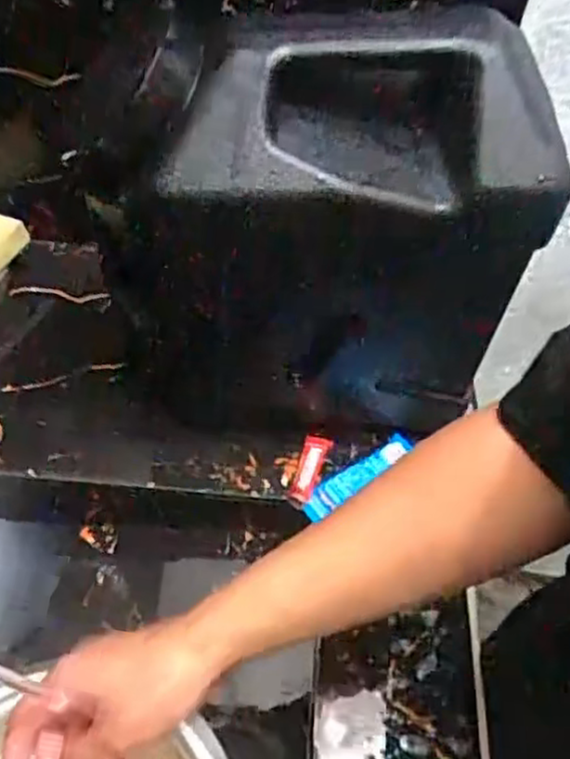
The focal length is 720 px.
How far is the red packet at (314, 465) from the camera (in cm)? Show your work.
Opposite edges: (321, 436), (298, 504)
Real size ~ 6.2 cm
Size in pixels = sqrt((321 - 298)**2 + (504 - 436)**2) = 72 px
Depth = focal length * real size / size in pixels = 720 * 6.2 / 72 = 62.0 cm
